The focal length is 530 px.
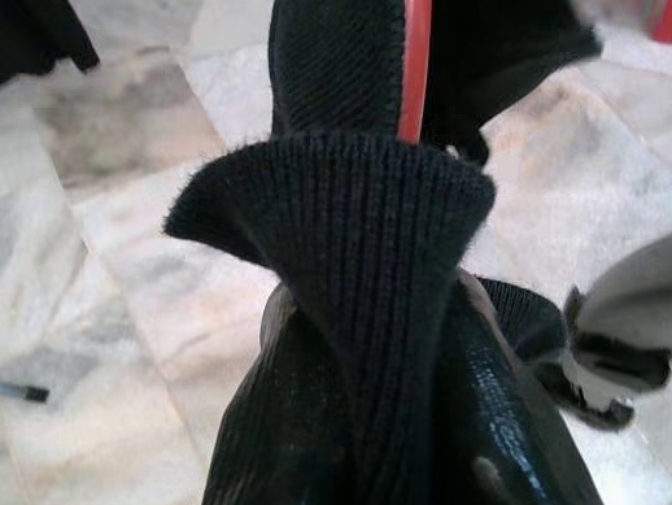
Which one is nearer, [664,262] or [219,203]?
[219,203]

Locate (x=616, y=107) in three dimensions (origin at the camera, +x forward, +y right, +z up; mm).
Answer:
(912, 492, 254)

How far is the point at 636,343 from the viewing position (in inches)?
15.14

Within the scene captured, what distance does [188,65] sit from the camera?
3.384 ft

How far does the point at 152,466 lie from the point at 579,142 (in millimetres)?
869

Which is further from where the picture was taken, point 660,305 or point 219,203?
point 660,305

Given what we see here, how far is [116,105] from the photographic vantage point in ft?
3.320

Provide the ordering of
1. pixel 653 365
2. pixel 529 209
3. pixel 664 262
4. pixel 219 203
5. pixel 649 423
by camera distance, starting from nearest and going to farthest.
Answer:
pixel 219 203, pixel 664 262, pixel 653 365, pixel 649 423, pixel 529 209

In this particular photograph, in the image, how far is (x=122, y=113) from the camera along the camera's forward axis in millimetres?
1004

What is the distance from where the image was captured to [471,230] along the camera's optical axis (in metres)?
0.062

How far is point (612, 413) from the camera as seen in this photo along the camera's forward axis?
2.269 ft

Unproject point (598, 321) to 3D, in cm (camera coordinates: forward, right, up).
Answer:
(39.8, 20.2, -5.3)

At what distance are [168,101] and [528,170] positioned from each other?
67.7cm

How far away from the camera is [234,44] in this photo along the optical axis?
1.041m

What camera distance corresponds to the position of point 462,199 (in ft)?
0.198

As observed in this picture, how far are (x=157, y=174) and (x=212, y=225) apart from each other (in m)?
0.942

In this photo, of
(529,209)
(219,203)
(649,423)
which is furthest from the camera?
(529,209)

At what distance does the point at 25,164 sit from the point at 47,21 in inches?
10.71

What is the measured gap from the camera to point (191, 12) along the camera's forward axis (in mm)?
1080

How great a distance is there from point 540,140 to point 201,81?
639 mm

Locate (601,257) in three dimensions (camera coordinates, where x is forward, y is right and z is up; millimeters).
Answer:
(814, 416, -8)

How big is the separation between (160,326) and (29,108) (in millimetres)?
545

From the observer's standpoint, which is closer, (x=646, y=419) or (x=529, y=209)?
(x=646, y=419)
